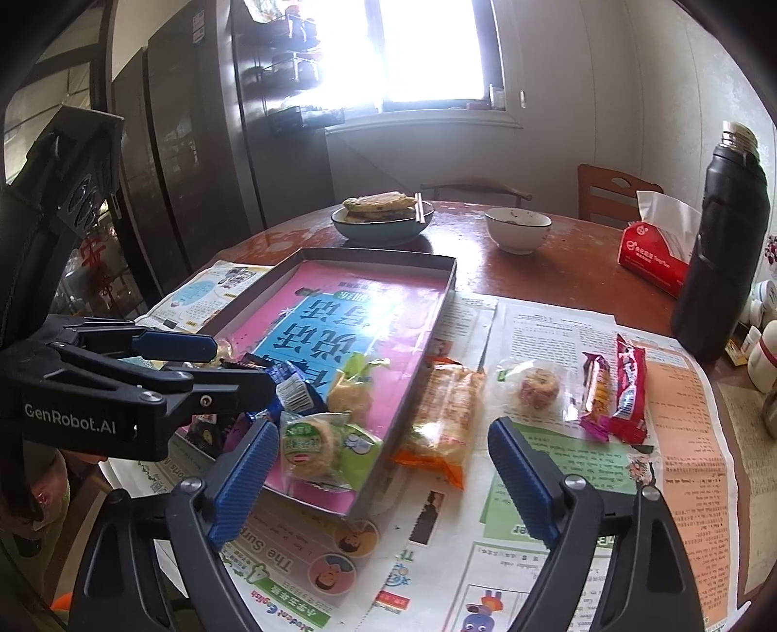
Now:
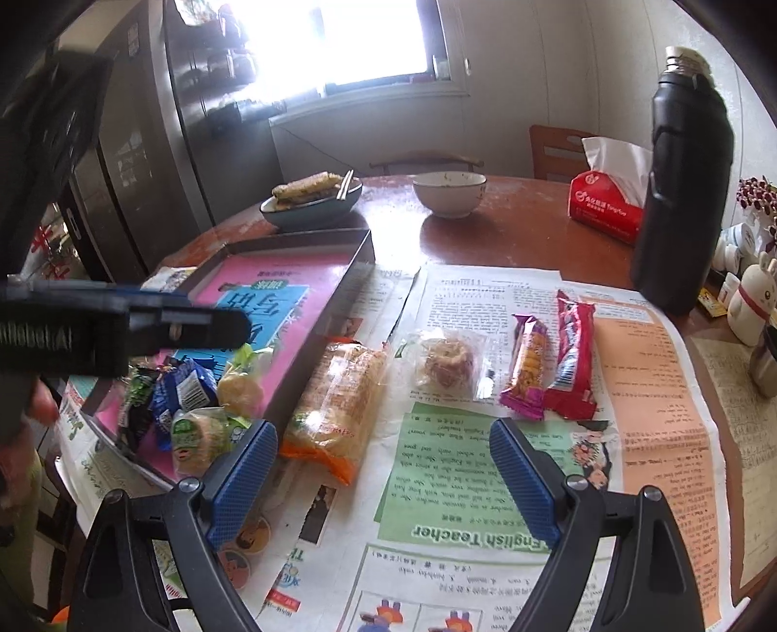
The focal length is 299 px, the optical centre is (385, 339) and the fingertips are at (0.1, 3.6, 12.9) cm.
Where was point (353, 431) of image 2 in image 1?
[466, 443]
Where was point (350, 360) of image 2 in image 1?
[458, 380]
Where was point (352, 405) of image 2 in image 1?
[466, 420]
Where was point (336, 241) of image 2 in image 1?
[420, 264]
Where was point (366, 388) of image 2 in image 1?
[474, 406]
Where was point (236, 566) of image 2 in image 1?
[339, 570]
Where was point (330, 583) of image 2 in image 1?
[439, 580]
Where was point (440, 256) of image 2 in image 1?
[507, 289]
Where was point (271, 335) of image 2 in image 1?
[366, 347]
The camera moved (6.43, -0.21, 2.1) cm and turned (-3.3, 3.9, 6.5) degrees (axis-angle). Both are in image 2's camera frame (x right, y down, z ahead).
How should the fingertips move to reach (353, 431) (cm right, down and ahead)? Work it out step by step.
In image 1: (466, 443)
Lens distortion: too large to triangulate
Depth ≈ 16.2 cm
Right of the camera ≈ -1.8 cm
Down from the camera ≈ 5.2 cm
Offset = (right, down, depth) − fingertips = (-1.8, 5.2, 16.2) − (0.1, 3.6, 12.9) = (-1.9, 1.6, 3.3) cm
Between the fingers? no
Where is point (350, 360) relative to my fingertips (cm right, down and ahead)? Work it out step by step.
In image 1: (458, 380)
Lens distortion: small
Corrected for the turn = (458, 380) rotated by (3.3, -3.9, -6.5) degrees = (440, 355)
Parallax in x = 440 − 350 = 90 px
Pixels from centre = 440 − 385 = 55 px
Depth = (focal length × move right − pixels from centre × move ahead) ÷ parallax = (299 × 6.43 − 55 × 2.1) ÷ 90 = (1922.57 − 115.5) ÷ 90 = 1807.07 ÷ 90 = 20.1 cm
Right of the camera = (x − centre x) × depth ÷ focal length = (350 − 385) × 20.1 ÷ 299 = -2.4 cm
Down from the camera = (y − centre y) × depth ÷ focal length = (360 − 339) × 20.1 ÷ 299 = 1.4 cm
Offset = (right, down, depth) − fingertips = (-2.4, 1.4, 20.1) − (0.1, 3.6, 12.9) = (-2.5, -2.2, 7.2) cm
Between the fingers? no
